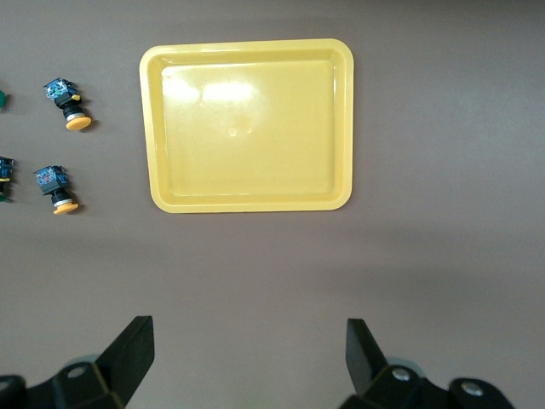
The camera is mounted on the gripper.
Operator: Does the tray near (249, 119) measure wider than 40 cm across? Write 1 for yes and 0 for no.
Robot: 0
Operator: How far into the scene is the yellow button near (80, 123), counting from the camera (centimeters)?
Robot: Around 53.7 cm.
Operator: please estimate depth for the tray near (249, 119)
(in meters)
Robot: Around 0.548 m.
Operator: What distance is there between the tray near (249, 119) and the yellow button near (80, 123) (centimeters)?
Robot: Around 27.7 cm.
